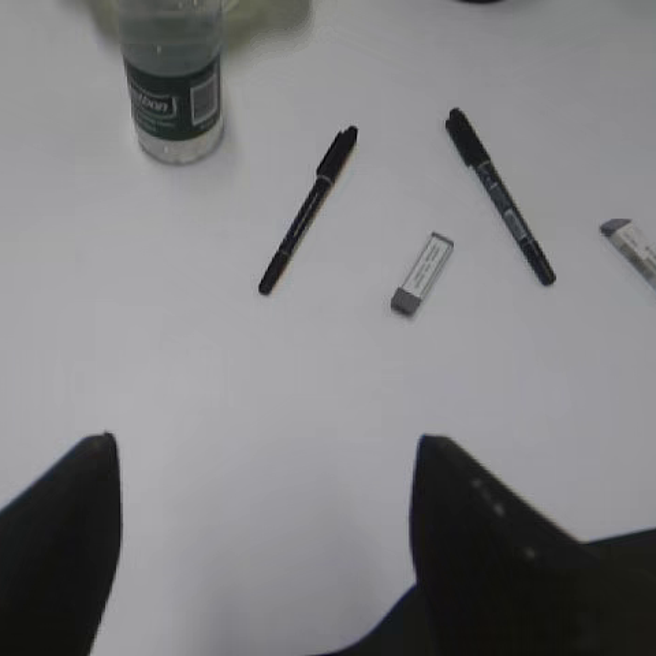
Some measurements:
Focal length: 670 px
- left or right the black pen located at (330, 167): Right
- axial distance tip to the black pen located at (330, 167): 34.2 cm
